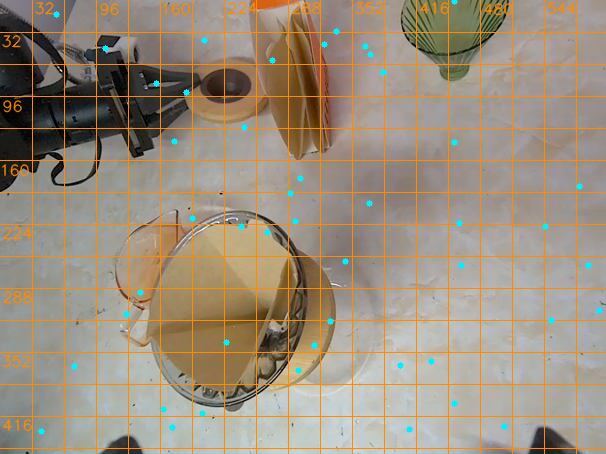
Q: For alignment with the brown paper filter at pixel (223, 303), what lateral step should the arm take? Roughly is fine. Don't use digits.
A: left: eight centimetres
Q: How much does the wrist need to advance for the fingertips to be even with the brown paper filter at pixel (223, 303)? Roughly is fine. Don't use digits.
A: seventeen centimetres
